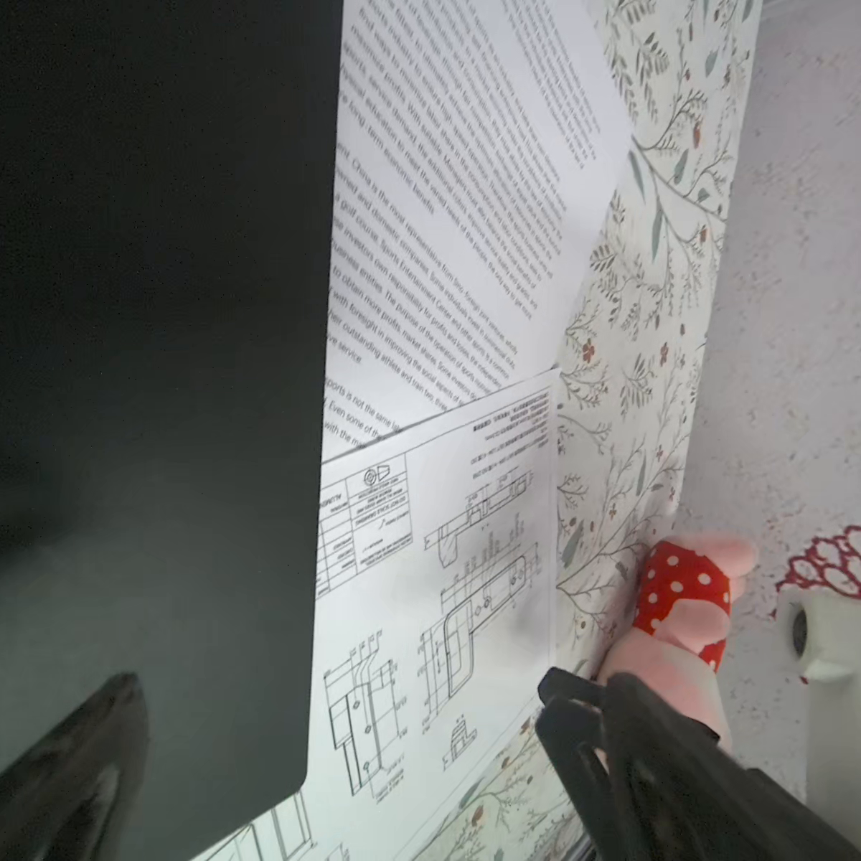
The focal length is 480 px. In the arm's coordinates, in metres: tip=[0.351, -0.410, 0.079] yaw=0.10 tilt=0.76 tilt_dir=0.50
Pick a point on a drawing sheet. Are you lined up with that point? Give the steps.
Drawing sheet: at (439, 596)
Spot straight below the gripper: (218, 570)
Error right in the image: about 0.106 m
Error up in the image: about -0.050 m
Image right, in the arm's axes = (cos(yaw), sin(yaw)) = (cos(0.10), sin(0.10)) = (0.995, 0.100)
Image up, in the arm's axes = (-sin(yaw), cos(yaw)) = (-0.100, 0.995)
Move = error right * image right + error up * image up = 0.106 * (0.995, 0.100) + (-0.050) * (-0.100, 0.995) = (0.110, -0.039) m
Target = tip + move = (0.351, -0.410) + (0.110, -0.039) = (0.461, -0.449) m
Distance to move = sqrt(0.110^2 + (-0.039)^2) = 0.117 m
Lined up (within 0.02 m)? 0.117 >= 0.02, so no
